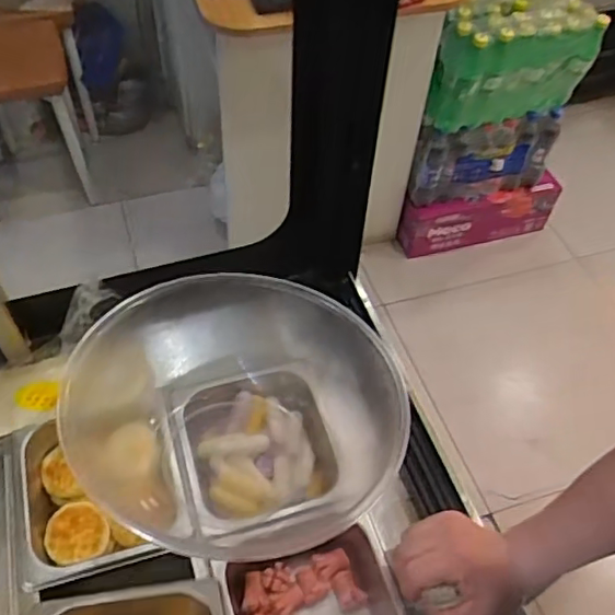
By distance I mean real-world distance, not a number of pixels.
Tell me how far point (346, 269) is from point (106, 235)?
4.238 feet

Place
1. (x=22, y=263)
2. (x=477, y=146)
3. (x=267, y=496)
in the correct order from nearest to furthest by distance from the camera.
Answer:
(x=267, y=496) → (x=477, y=146) → (x=22, y=263)

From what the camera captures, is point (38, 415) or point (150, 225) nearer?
point (38, 415)

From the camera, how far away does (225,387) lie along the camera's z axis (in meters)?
0.70

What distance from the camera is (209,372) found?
2.315ft

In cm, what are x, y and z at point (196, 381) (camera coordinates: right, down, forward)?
(-11.9, 7.9, 69.8)

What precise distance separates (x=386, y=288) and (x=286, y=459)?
3.667ft

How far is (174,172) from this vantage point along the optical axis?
2.06 metres

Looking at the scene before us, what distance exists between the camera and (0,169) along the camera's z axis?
200.6 cm

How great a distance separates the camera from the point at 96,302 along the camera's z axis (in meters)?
0.67

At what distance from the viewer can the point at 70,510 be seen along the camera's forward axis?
619mm

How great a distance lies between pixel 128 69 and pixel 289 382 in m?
1.73

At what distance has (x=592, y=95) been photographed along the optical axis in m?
2.26

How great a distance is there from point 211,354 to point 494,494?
95.2 centimetres

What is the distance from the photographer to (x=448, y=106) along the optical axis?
152.5 cm

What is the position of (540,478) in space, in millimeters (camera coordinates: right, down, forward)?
(508, 376, 1454)

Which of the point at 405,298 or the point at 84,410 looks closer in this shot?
the point at 84,410

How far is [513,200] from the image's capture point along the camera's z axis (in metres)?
1.82

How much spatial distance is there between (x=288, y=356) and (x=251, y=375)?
46mm

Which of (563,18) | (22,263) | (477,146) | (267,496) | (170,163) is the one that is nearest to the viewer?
(267,496)

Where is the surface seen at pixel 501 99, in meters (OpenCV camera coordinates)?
(0.433, -0.465, 1.514)

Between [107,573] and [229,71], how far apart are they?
34.95 inches

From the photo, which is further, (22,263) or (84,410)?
(22,263)
